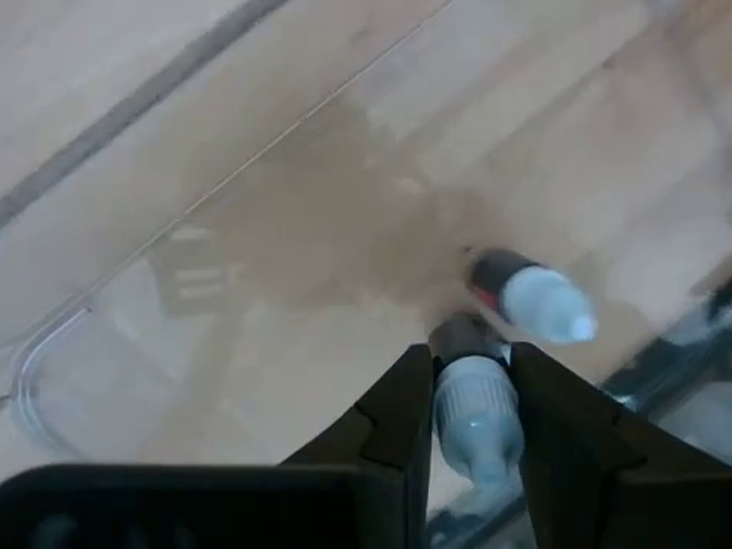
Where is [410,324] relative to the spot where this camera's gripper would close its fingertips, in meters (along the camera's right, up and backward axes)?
(-0.005, 0.004, -0.051)

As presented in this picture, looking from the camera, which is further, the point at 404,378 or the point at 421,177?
the point at 421,177

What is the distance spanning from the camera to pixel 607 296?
16.6cm

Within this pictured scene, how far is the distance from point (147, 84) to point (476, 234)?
101mm

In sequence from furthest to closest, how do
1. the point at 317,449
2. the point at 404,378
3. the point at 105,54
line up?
1. the point at 105,54
2. the point at 404,378
3. the point at 317,449

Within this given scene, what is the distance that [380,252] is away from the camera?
0.152 meters

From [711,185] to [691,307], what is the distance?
44 millimetres

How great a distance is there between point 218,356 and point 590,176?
0.130 metres

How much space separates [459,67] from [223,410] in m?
0.127

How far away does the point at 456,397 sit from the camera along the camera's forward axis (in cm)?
8.7

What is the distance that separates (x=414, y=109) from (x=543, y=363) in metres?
0.086

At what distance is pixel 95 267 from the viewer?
144mm

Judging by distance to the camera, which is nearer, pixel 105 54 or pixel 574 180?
pixel 105 54

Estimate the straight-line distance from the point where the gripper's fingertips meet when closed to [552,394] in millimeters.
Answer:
34

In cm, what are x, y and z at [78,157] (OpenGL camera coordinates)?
(-7.5, 3.1, -13.6)

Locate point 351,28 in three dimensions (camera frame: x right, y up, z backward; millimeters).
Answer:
(-4, 67, -136)

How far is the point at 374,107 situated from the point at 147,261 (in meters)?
0.078

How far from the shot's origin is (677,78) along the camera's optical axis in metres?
0.149

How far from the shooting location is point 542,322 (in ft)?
0.395

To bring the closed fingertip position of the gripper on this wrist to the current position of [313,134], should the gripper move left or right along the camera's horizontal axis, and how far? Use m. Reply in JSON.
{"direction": "left", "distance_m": 0.034}

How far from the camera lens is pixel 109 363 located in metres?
0.151

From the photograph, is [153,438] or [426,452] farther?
[153,438]

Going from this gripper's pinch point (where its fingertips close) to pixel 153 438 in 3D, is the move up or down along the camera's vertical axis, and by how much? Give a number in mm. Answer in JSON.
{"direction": "down", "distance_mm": 31}

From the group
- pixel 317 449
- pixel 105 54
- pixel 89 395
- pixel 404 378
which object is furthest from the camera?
pixel 89 395

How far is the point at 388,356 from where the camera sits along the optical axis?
16.1 centimetres

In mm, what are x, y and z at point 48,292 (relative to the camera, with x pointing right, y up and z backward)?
(-88, -5, -144)

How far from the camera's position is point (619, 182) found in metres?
0.155
